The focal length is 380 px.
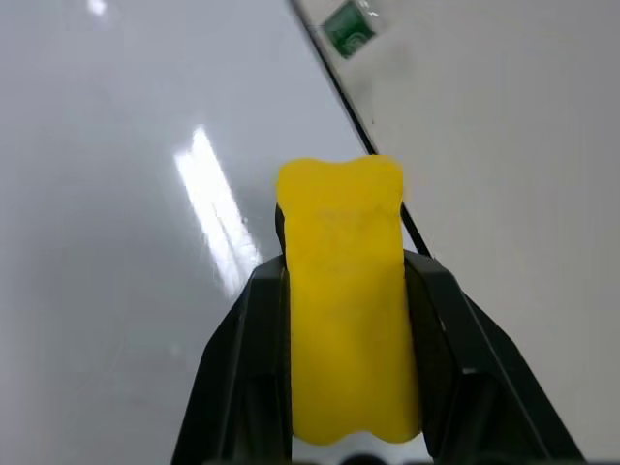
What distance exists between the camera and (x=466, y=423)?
0.214 ft

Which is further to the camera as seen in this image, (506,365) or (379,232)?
(379,232)

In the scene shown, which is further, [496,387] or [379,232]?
[379,232]

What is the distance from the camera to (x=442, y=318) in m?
0.07

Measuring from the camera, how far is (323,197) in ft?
0.30

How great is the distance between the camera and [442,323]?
0.07 metres

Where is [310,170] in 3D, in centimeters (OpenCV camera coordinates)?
(0.1, -1.5, 9.5)

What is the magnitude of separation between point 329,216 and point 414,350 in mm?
34

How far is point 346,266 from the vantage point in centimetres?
8.4

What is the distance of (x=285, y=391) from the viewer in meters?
0.07

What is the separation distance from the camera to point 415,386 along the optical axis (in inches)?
3.01

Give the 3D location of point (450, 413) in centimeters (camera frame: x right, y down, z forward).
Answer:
(2.5, 3.1, 6.5)

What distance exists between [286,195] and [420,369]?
48 millimetres

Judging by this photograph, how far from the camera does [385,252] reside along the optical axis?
0.09 metres

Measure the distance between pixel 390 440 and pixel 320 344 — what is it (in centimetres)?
2.3

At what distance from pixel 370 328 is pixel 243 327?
2.7 centimetres

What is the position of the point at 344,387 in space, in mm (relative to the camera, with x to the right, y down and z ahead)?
(8, 31, 76)

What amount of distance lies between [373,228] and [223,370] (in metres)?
0.04

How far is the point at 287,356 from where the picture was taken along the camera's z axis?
2.76 inches

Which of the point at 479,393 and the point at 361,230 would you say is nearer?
the point at 479,393
